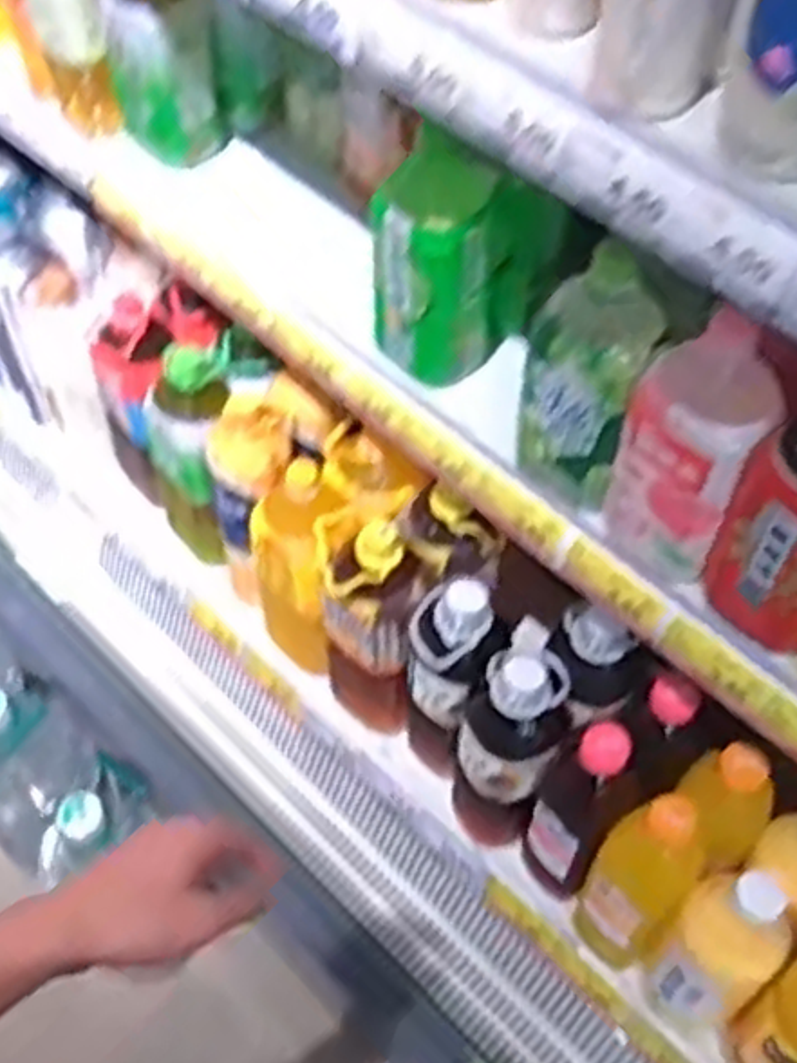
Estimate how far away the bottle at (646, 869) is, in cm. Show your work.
Edge pixels: (692, 801), (590, 951)
Actual size ≈ 17.0 cm
Size in the image = √((692 - 590)² + (951 - 801)²) = 181 px
Focal length ≈ 1130 px
Depth = focal length · actual size / size in the image = 1130 · 17.0 / 181 = 106.1 cm
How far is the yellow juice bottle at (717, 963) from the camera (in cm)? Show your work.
Edge pixels: (775, 877), (655, 1015)
Actual size ≈ 16.2 cm
Size in the image = √((775 - 655)² + (1015 - 877)²) = 183 px
Depth = focal length · actual size / size in the image = 1130 · 16.2 / 183 = 100.0 cm
